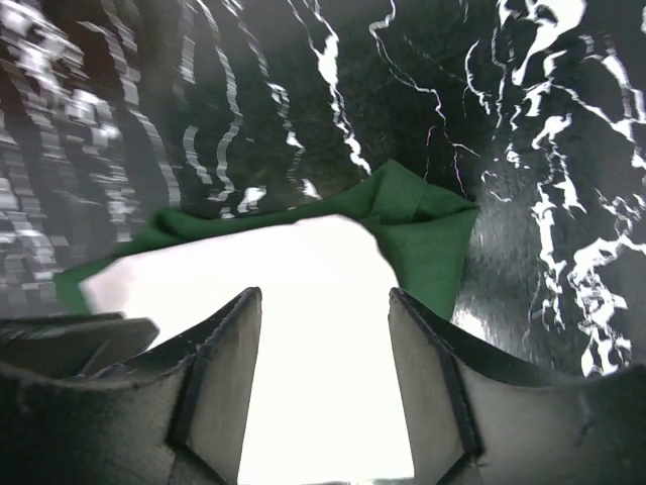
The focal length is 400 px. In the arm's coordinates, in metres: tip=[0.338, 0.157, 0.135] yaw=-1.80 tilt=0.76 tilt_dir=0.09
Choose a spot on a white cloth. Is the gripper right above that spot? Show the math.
White cloth: pixel (306, 403)
Spot straight below the gripper: (371, 253)
Offset right in the picture ≈ -0.049 m
Offset up in the picture ≈ -0.114 m
Picture right, in the arm's axes = (cos(yaw), sin(yaw)) = (cos(-1.80), sin(-1.80)) = (-0.227, -0.974)
Picture up, in the arm's axes = (-sin(yaw), cos(yaw)) = (0.974, -0.227)
Move = offset right * picture right + offset up * picture up = -0.049 * (-0.227, -0.974) + (-0.114) * (0.974, -0.227) = (-0.100, 0.074) m
Target = tip + move = (0.338, 0.157) + (-0.100, 0.074) = (0.238, 0.231) m
Distance to move = sqrt((-0.100)^2 + 0.074^2) = 0.124 m
Lined up (within 0.02 m)? 0.124 >= 0.02, so no
